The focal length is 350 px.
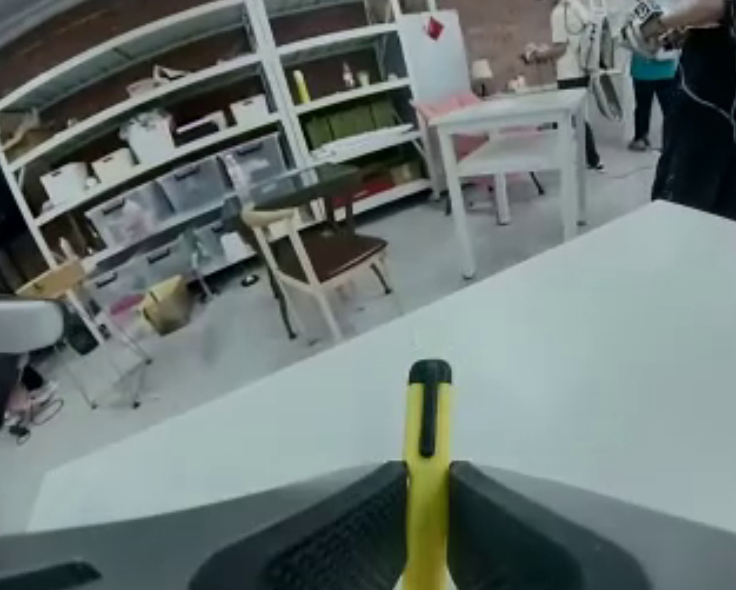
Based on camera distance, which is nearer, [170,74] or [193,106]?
[170,74]

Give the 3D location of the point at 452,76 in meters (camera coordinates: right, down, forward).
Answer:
(0.628, -1.781, 2.561)

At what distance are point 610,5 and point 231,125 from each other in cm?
431.5

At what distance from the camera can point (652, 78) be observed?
91.41 inches

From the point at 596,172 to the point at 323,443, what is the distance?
3238mm

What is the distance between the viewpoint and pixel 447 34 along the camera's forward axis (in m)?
2.415

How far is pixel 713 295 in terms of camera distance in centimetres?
16.2

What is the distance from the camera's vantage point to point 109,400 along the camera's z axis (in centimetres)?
182.7

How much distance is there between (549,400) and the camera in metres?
0.154

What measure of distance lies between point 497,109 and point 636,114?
107.99 inches

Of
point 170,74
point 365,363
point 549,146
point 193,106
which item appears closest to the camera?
point 365,363

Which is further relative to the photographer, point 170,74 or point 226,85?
point 226,85

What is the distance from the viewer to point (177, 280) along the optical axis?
245.0 centimetres

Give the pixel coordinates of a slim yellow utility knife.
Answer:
(424, 515)

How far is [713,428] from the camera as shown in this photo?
0.103 meters

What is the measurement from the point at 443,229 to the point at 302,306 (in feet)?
3.533

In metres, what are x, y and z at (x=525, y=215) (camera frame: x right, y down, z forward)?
(1.034, -0.543, 2.176)

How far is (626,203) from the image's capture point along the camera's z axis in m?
1.916
